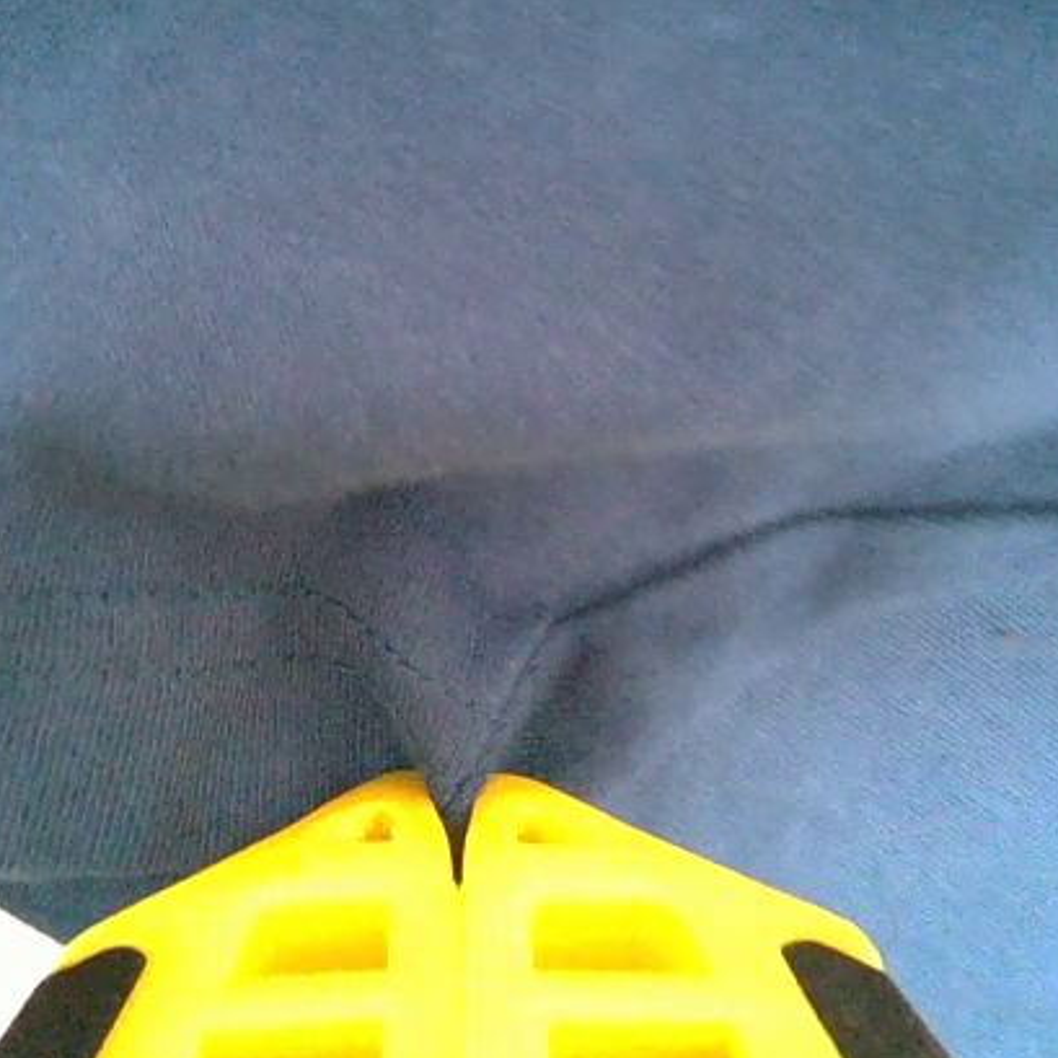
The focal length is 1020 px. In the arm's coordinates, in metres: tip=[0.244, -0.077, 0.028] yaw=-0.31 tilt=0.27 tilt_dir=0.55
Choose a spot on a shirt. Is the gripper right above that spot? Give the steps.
Shirt: pixel (544, 218)
Going straight down, the gripper lands at: (442, 785)
Offset right in the picture ≈ 0.011 m
Offset up in the picture ≈ 0.055 m
Picture right, in the arm's axes = (cos(yaw), sin(yaw)) = (cos(-0.31), sin(-0.31)) = (0.952, -0.305)
Picture up, in the arm's axes = (-sin(yaw), cos(yaw)) = (0.305, 0.952)
Move = offset right * picture right + offset up * picture up = 0.011 * (0.952, -0.305) + 0.055 * (0.305, 0.952) = (0.027, 0.049) m
Goal = tip + move = (0.244, -0.077) + (0.027, 0.049) = (0.271, -0.028) m
Distance to move = sqrt(0.027^2 + 0.049^2) = 0.056 m
Lined up (within 0.02 m)? 0.056 >= 0.02, so no
